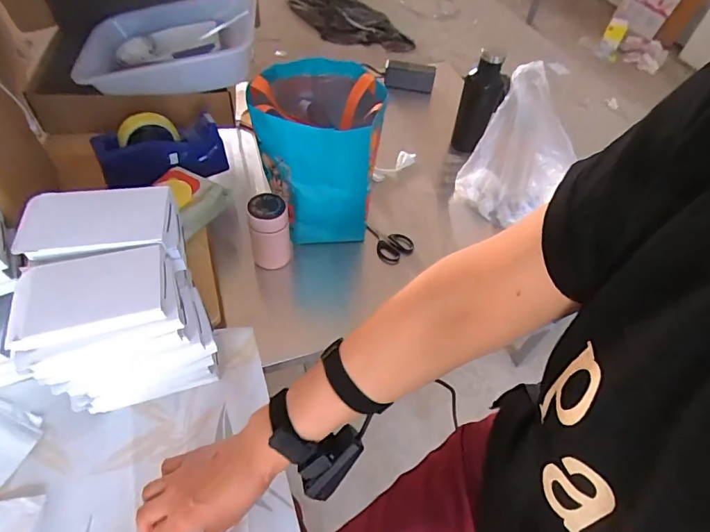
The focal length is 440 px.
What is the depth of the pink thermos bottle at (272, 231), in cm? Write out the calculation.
Edges: (265, 192), (273, 269)
Real size ≈ 13.1 cm
Size in the image = √((273 − 265)² + (269 − 192)²) = 77 px
Depth = focal length × real size / size in the image = 440 × 13.1 / 77 = 74.9 cm
